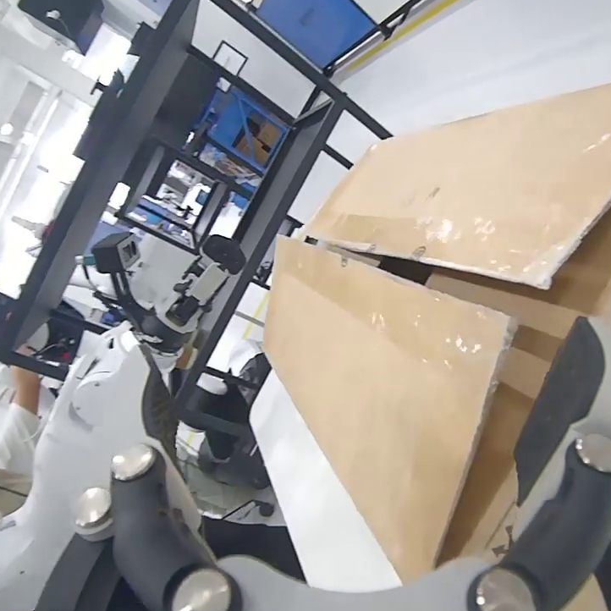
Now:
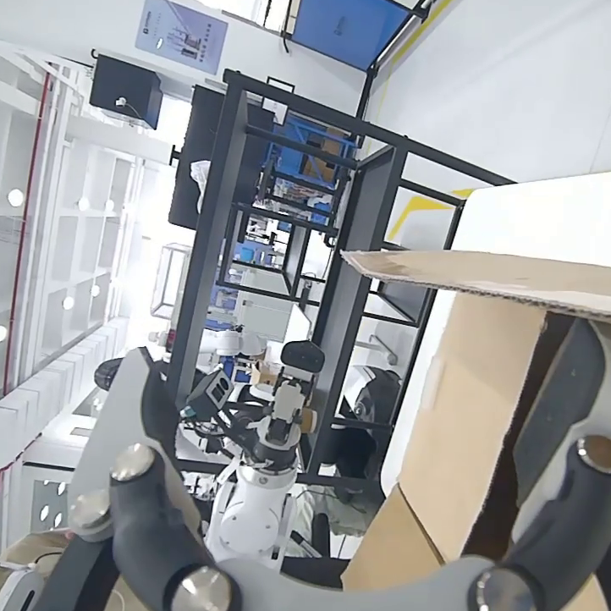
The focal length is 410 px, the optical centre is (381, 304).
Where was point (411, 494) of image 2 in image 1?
[279, 352]
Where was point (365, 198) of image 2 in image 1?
[290, 158]
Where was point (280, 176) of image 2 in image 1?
[212, 143]
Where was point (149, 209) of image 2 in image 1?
[52, 145]
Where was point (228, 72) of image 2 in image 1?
out of view
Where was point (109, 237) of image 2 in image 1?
out of view
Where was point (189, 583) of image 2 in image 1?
on the gripper
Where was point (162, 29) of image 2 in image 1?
out of view
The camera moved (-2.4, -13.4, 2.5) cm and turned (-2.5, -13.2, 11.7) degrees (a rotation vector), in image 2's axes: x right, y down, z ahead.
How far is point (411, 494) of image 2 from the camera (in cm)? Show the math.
In image 1: (279, 352)
Lens distortion: small
With the camera's turn undone = (279, 352) rotated by (2.5, 13.2, -11.7) degrees = (385, 343)
Shift in y = 343 - 494 = -151 px
Pixels from centre = 343 - 304 = 39 px
Depth = (focal length * move down - pixels from centre * move ahead) / shift = (410 * (-13.4) - 39 * 2.5) / (-151) = (-5494 - 97.5) / (-151) = -5591.5 / (-151) = 37.0 cm
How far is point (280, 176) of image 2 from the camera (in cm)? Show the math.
In image 1: (212, 143)
Lens distortion: too large to triangulate
Estimated depth: about 294.5 cm
